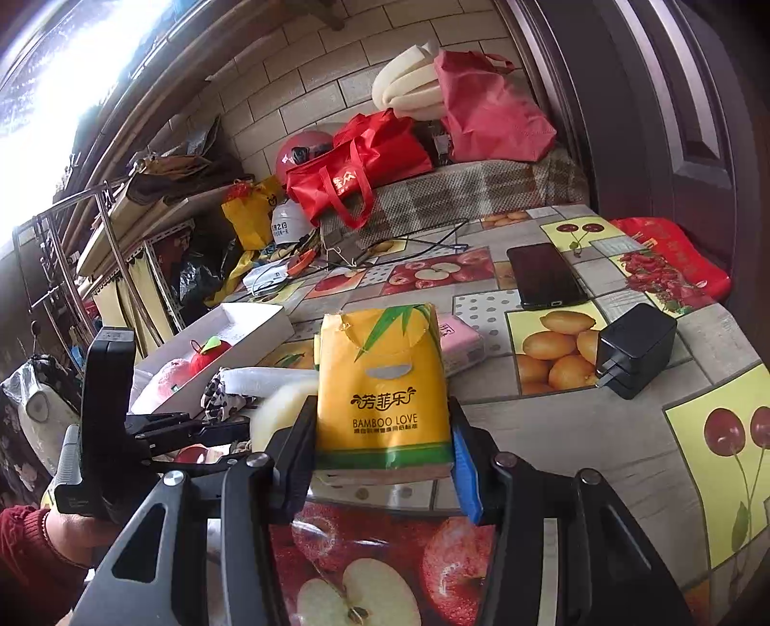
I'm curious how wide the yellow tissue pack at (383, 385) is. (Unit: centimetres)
That'd be about 4.9 centimetres.
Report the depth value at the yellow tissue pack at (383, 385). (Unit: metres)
I'd estimate 0.108 metres.
